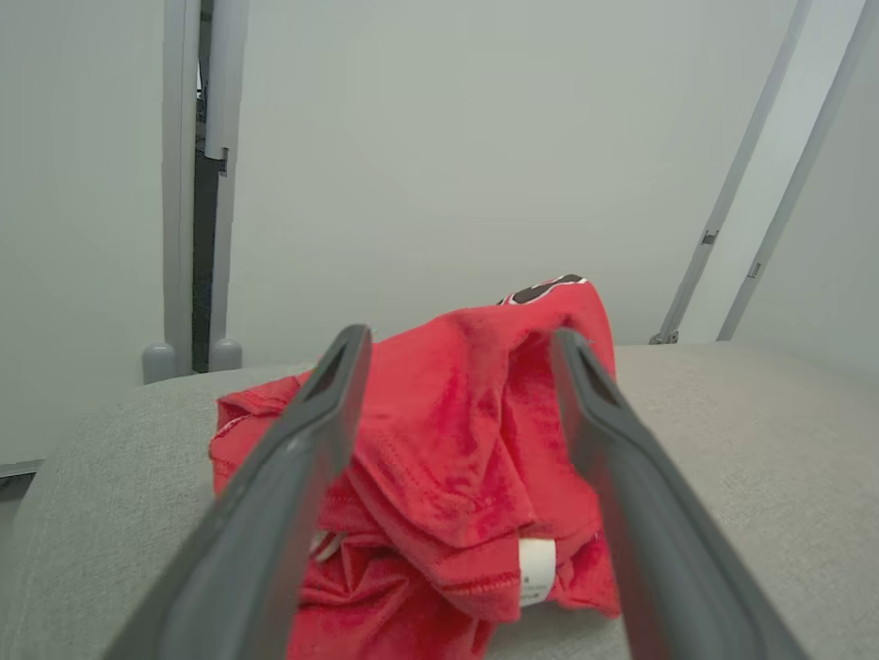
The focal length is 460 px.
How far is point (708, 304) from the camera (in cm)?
121.9
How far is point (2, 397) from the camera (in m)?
0.534
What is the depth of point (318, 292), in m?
0.692
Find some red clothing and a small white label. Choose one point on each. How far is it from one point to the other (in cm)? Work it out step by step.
Red clothing: pixel (441, 453), depth: about 18.1 cm
Small white label: pixel (537, 570), depth: about 18.1 cm
Gap across the image: about 6.1 cm
Depth gap = 18.1 - 18.1 = 0.0 cm
Distance = sqrt(gap across the image^2 + depth gap^2) = sqrt(6.1^2 + 0.0^2) = 6.1 cm
